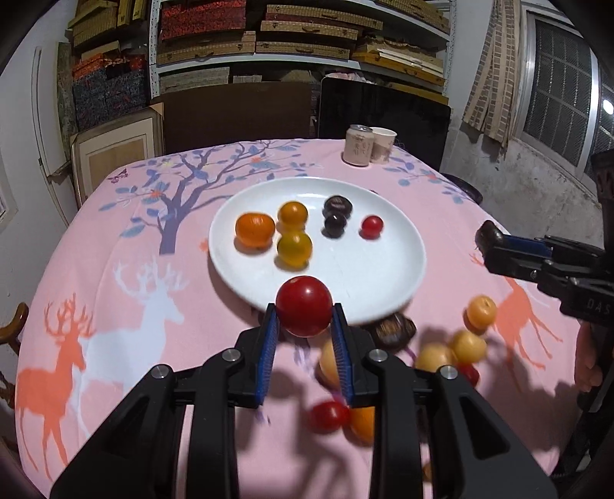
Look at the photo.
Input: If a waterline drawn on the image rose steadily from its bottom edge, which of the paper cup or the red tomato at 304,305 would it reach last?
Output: The paper cup
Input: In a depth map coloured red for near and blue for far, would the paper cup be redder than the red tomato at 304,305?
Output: No
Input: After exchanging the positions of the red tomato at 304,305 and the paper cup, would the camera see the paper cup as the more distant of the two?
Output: No
